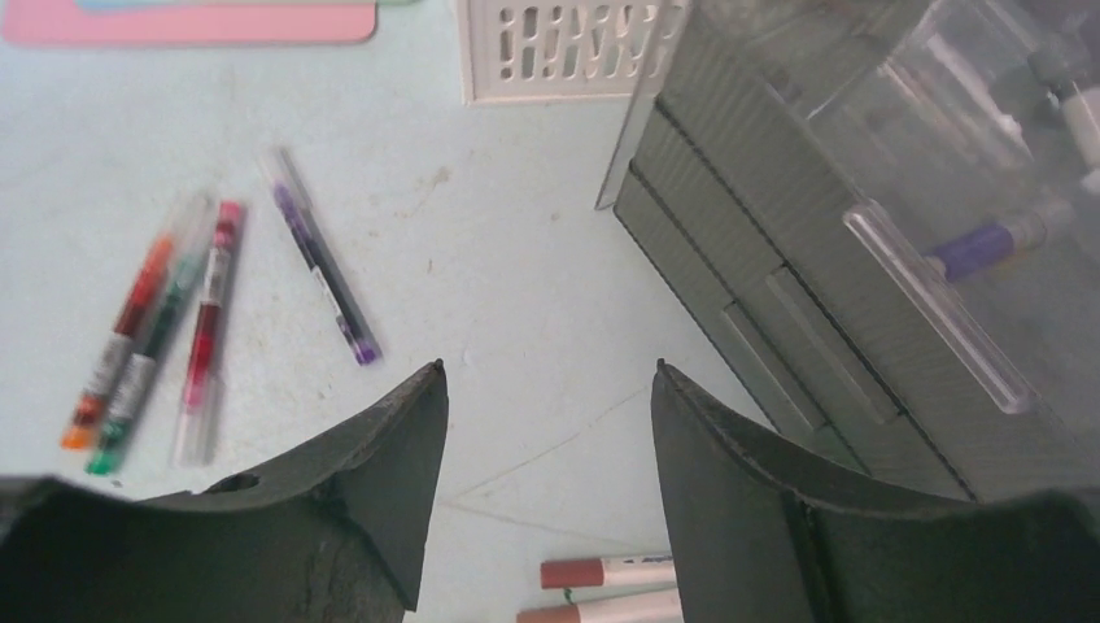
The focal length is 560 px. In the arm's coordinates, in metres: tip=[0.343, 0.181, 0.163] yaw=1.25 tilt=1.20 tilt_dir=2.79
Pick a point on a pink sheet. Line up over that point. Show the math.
Pink sheet: pixel (43, 31)
Going straight down, the gripper lands at: (528, 431)
Error right in the image ≈ -0.294 m
Error up in the image ≈ 0.232 m
Image right, in the arm's axes = (cos(yaw), sin(yaw)) = (cos(1.25), sin(1.25)) = (0.315, 0.949)
Image up, in the arm's axes = (-sin(yaw), cos(yaw)) = (-0.949, 0.315)
Move = error right × image right + error up × image up = -0.294 × (0.315, 0.949) + 0.232 × (-0.949, 0.315) = (-0.313, -0.206) m
Target = tip + move = (0.343, 0.181) + (-0.313, -0.206) = (0.030, -0.025) m
Distance to move = √((-0.313)² + (-0.206)²) = 0.375 m
Lined up already (within 0.02 m)? 0.375 ≥ 0.02, so no
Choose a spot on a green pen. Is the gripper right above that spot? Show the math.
Green pen: pixel (135, 383)
Going straight down, the gripper lands at: (528, 431)
Error right in the image ≈ -0.196 m
Error up in the image ≈ 0.020 m
Image right, in the arm's axes = (cos(yaw), sin(yaw)) = (cos(1.25), sin(1.25)) = (0.315, 0.949)
Image up, in the arm's axes = (-sin(yaw), cos(yaw)) = (-0.949, 0.315)
Move = error right × image right + error up × image up = -0.196 × (0.315, 0.949) + 0.020 × (-0.949, 0.315) = (-0.081, -0.180) m
Target = tip + move = (0.343, 0.181) + (-0.081, -0.180) = (0.262, 0.001) m
Distance to move = √((-0.081)² + (-0.180)²) = 0.197 m
Lined up (within 0.02 m)? 0.197 ≥ 0.02, so no
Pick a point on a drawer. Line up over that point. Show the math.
Drawer: pixel (701, 204)
Going straight down, the gripper lands at: (528, 431)
Error right in the image ≈ 0.070 m
Error up in the image ≈ 0.088 m
Image right, in the arm's axes = (cos(yaw), sin(yaw)) = (cos(1.25), sin(1.25)) = (0.315, 0.949)
Image up, in the arm's axes = (-sin(yaw), cos(yaw)) = (-0.949, 0.315)
Move = error right × image right + error up × image up = 0.070 × (0.315, 0.949) + 0.088 × (-0.949, 0.315) = (-0.061, 0.094) m
Target = tip + move = (0.343, 0.181) + (-0.061, 0.094) = (0.282, 0.275) m
Distance to move = √((-0.061)² + 0.094²) = 0.112 m
Lined up already (within 0.02 m)? 0.112 ≥ 0.02, so no
